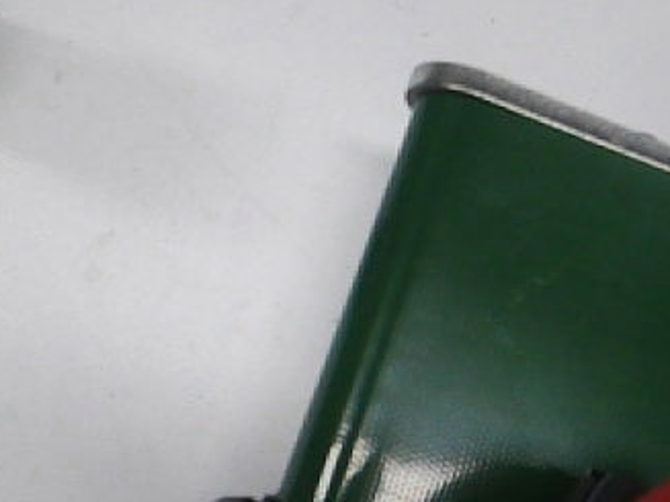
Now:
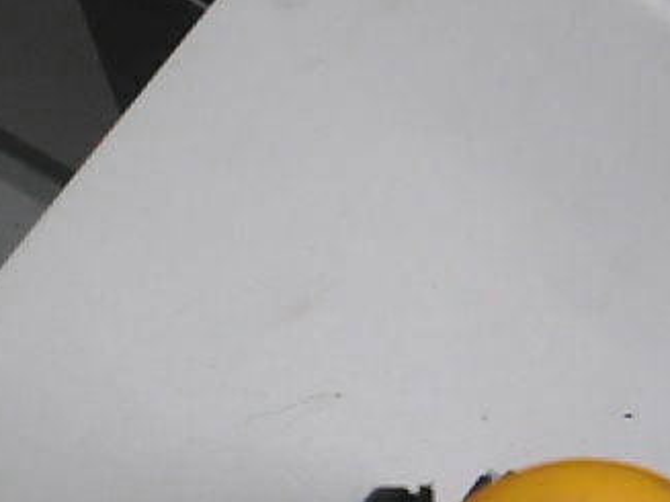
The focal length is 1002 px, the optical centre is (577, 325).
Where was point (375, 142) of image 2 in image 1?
out of view
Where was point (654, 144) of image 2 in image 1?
out of view
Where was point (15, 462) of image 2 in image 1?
out of view
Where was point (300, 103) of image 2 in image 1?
out of view
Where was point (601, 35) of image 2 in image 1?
out of view
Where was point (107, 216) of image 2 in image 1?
out of view
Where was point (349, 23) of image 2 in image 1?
out of view
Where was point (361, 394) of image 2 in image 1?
out of view
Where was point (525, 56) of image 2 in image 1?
out of view
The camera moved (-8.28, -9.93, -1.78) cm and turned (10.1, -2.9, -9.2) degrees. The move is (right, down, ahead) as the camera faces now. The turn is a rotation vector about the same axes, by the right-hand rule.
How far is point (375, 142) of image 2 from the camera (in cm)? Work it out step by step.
In image 1: out of view, so can't triangulate
Depth: about 29.1 cm
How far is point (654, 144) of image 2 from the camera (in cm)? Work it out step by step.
In image 1: out of view, so can't triangulate
Depth: about 31.4 cm
